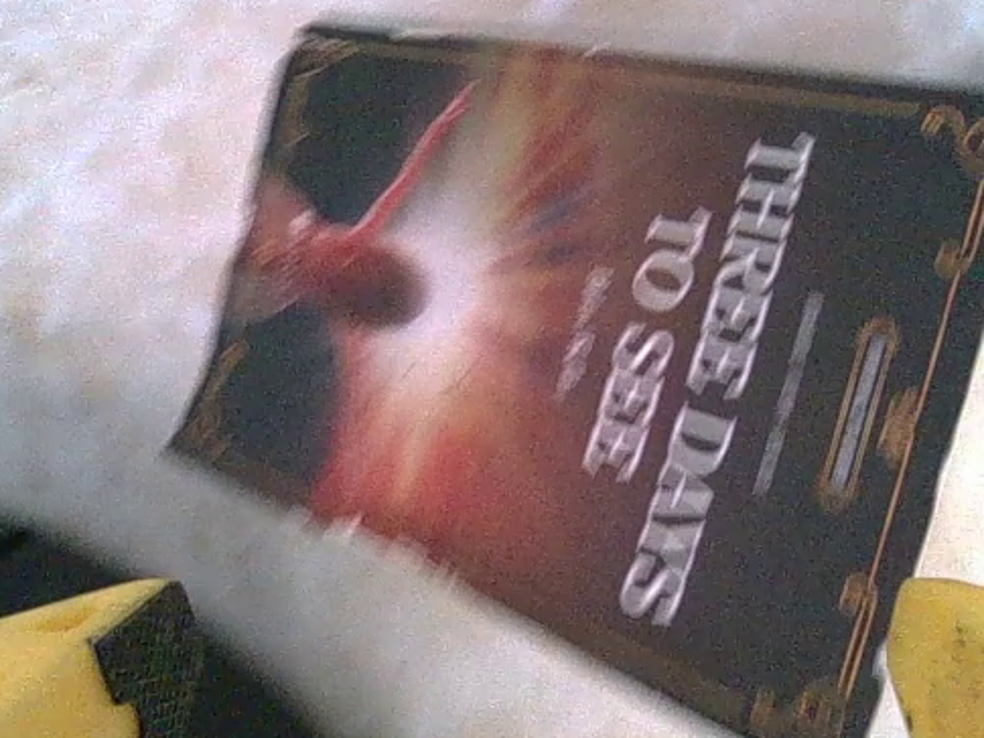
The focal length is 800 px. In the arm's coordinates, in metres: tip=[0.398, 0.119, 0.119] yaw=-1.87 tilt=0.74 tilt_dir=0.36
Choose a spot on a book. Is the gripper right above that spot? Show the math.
Book: pixel (640, 372)
Where the gripper would land: (746, 520)
Gap right in the image ≈ -0.025 m
Gap up in the image ≈ 0.033 m
Image right, in the arm's axes = (cos(yaw), sin(yaw)) = (cos(-1.87), sin(-1.87)) = (-0.295, -0.956)
Image up, in the arm's axes = (-sin(yaw), cos(yaw)) = (0.956, -0.295)
Move = gap right × image right + gap up × image up = -0.025 × (-0.295, -0.956) + 0.033 × (0.956, -0.295) = (0.039, 0.014) m
New position = tip + move = (0.398, 0.119) + (0.039, 0.014) = (0.437, 0.133) m
Length of the move = √(0.039² + 0.014²) = 0.041 m
Lined up (within 0.02 m)? 0.041 ≥ 0.02, so no
